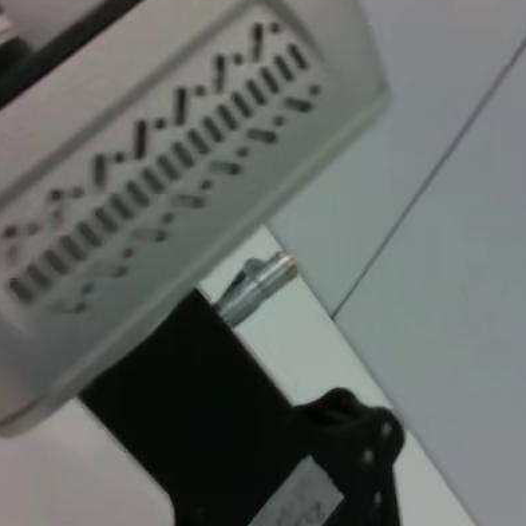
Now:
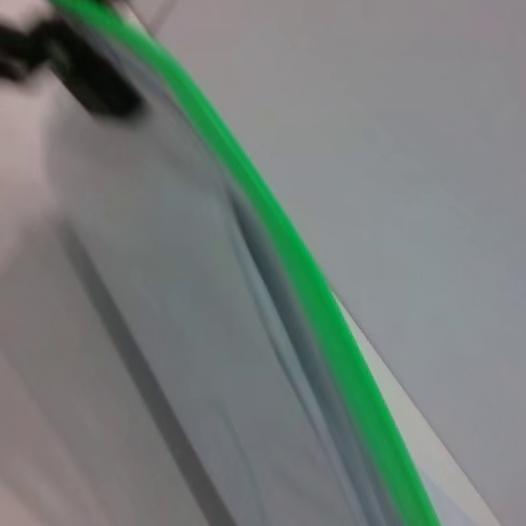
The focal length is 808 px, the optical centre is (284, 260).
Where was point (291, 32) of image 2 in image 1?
[464, 330]
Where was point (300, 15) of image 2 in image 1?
[473, 316]
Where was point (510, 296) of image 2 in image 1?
out of view
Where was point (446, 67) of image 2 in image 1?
out of view
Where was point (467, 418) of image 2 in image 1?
out of view
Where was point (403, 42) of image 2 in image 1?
out of view
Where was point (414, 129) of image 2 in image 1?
out of view
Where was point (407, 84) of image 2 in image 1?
out of view
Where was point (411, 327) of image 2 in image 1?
out of view
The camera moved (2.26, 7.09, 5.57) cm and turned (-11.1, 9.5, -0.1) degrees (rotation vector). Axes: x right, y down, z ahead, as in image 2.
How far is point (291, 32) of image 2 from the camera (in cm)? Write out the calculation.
Same point in image 1: (464, 330)
Lens distortion: small
Corrected for the turn = (464, 330) rotated by (11.1, -9.5, 0.1) degrees = (327, 173)
Parallax in y = 173 − 32 = 141 px
Pixels from centre = 173 − 260 = -87 px
Depth = (focal length × move down − pixels from centre × move ahead) / parallax = (808 × 7.09 − (-87) × 5.57) / 141 = (5728.72 − (-484.59)) / 141 = 6213.31 / 141 = 44.1 cm
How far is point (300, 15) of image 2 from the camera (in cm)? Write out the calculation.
Same point in image 1: (473, 316)
Lens distortion: small
Corrected for the turn = (473, 316) rotated by (11.1, -9.5, 0.1) degrees = (336, 159)
Parallax in y = 159 − 15 = 144 px
Pixels from centre = 159 − 260 = -101 px
Depth = (focal length × move down − pixels from centre × move ahead) / parallax = (808 × 7.09 − (-101) × 5.57) / 144 = (5728.72 − (-562.57)) / 144 = 6291.29 / 144 = 43.7 cm
